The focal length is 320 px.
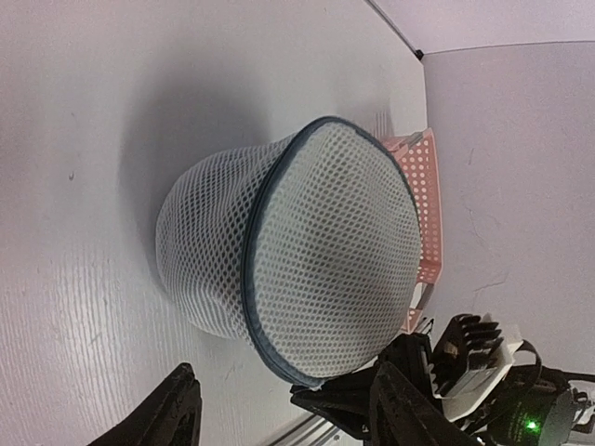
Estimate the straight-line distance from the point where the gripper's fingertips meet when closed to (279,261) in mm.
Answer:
66

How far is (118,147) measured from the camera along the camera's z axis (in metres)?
0.204

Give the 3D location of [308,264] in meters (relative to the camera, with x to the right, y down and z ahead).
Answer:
(0.009, 0.024, 0.163)

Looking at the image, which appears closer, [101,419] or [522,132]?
[101,419]

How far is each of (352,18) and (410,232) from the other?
0.409 meters

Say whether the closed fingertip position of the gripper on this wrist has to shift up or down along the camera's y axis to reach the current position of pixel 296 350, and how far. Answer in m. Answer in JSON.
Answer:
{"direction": "down", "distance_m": 0.019}

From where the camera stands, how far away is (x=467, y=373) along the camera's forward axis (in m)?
0.132

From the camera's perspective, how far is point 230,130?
0.282 m

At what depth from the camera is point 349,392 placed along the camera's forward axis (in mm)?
186

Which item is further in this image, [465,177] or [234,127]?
[465,177]

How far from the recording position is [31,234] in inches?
6.22

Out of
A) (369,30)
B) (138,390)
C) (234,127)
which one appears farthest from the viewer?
(369,30)

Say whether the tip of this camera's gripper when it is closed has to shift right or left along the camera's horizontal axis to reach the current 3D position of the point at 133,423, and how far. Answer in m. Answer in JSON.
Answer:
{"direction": "left", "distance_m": 0.035}

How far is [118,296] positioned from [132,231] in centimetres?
5.0

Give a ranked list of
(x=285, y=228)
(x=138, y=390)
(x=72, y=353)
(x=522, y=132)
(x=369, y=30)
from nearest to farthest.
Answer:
(x=285, y=228)
(x=72, y=353)
(x=138, y=390)
(x=369, y=30)
(x=522, y=132)

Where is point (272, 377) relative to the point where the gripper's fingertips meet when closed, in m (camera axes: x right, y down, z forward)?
(-0.019, 0.136, 0.250)

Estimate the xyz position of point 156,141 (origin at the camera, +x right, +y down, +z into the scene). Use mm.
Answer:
(-103, -59, 227)

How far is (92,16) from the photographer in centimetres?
17.0

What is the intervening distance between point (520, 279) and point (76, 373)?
2.813ft

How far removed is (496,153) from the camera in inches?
26.18

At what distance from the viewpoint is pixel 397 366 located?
0.200 metres

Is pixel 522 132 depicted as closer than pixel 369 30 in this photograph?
No

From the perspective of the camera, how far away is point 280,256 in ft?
0.494

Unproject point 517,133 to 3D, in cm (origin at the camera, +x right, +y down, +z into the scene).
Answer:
(56.0, -20.9, 62.5)

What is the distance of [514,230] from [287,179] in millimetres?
741

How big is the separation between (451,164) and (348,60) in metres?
0.461

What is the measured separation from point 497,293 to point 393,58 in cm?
61.3
